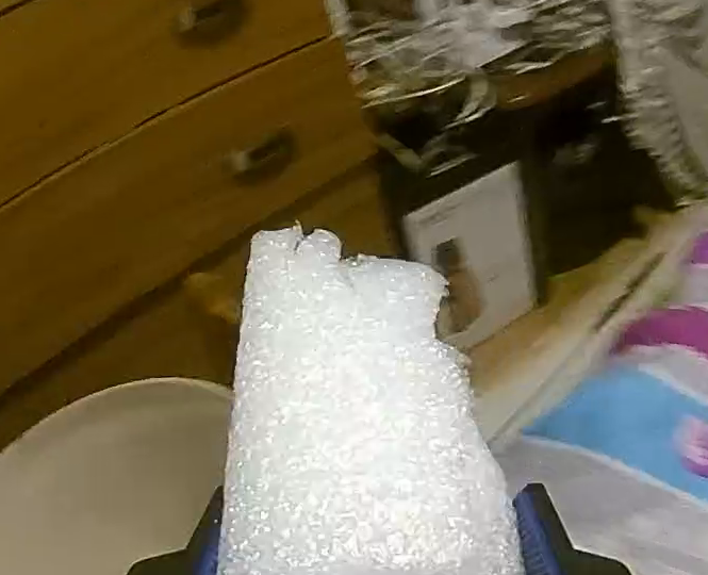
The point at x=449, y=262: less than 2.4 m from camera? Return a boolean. True
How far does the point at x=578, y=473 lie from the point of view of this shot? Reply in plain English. The estimated depth of the point at x=578, y=473 from the camera is 0.306 m.
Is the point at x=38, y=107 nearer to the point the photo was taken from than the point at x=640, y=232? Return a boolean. True
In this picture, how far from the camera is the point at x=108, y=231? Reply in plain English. The point at x=108, y=231 lies at roughly 0.687 m from the camera.
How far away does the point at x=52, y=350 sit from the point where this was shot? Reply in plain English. The z-distance from the camera to the point at x=52, y=350 is 0.676 m.
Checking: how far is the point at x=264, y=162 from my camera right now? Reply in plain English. From the viewpoint of this photo, the point at x=264, y=162 is 0.783 m away.
